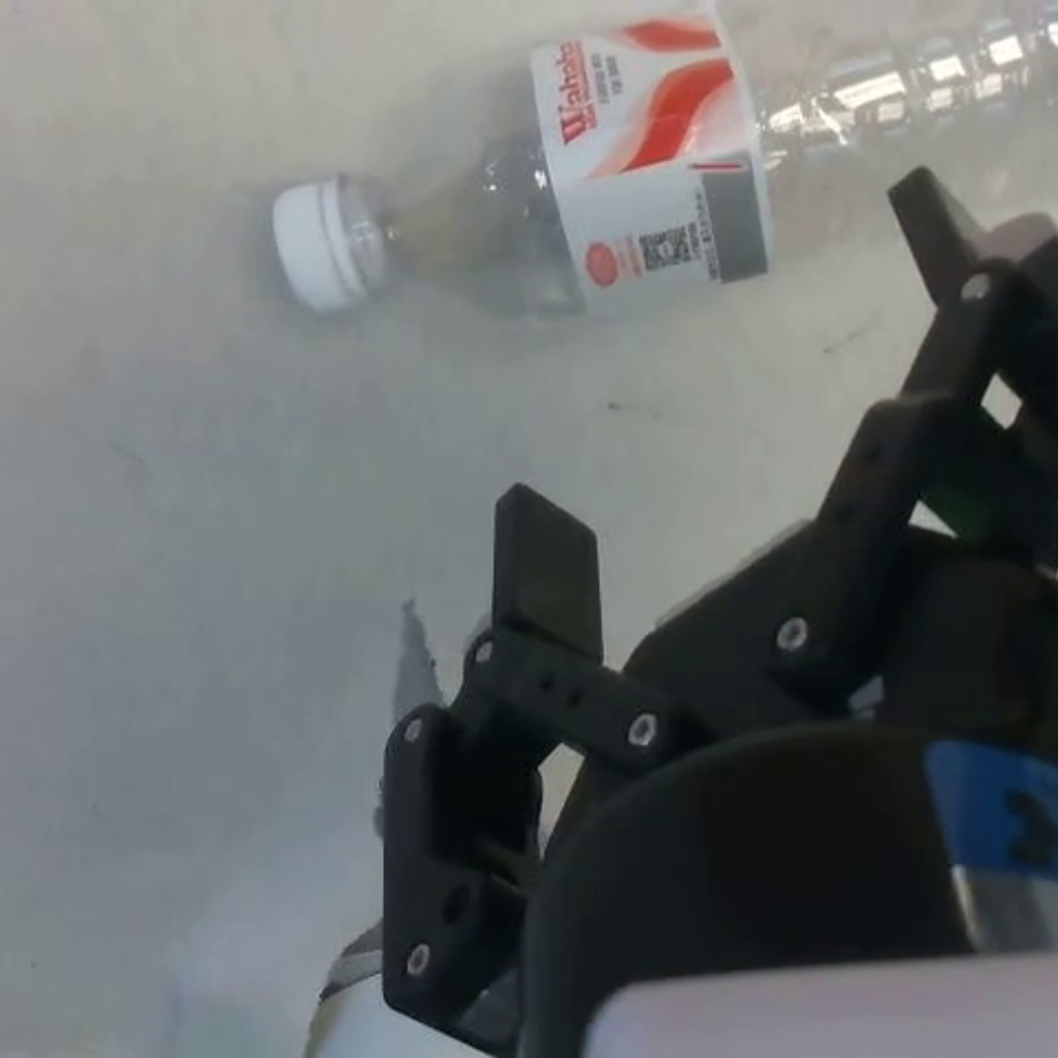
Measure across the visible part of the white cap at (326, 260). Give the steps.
Physical size: about 3.1 cm
Edges: (303, 187), (341, 306)
Size in the image = sqrt((341 - 303)^2 + (306 - 187)^2) = 125 px
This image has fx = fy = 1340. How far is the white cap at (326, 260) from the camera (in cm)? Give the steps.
Distance = focal length * physical size / size in the image = 1340 * 3.1 / 125 = 33.2 cm
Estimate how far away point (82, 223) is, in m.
0.375
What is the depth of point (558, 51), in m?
0.329
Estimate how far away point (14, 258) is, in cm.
37.9
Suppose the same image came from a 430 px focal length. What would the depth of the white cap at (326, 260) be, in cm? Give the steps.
Distance = focal length * physical size / size in the image = 430 * 3.1 / 125 = 10.7 cm
